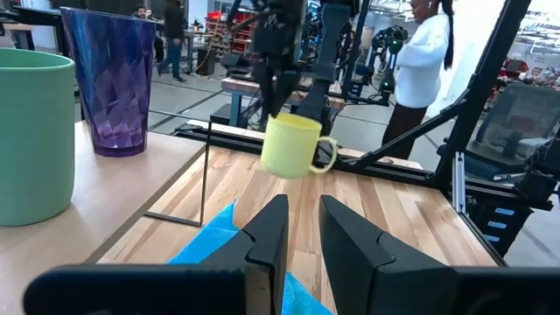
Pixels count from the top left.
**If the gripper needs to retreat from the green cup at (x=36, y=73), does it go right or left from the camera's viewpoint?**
right

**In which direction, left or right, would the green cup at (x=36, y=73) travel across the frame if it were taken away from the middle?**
left

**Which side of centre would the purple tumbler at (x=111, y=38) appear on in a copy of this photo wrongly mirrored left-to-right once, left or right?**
right

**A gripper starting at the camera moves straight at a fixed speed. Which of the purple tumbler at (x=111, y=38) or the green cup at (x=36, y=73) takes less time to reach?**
the green cup

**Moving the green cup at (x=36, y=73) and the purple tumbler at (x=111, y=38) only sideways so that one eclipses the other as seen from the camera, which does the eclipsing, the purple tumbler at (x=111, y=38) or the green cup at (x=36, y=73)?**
the green cup

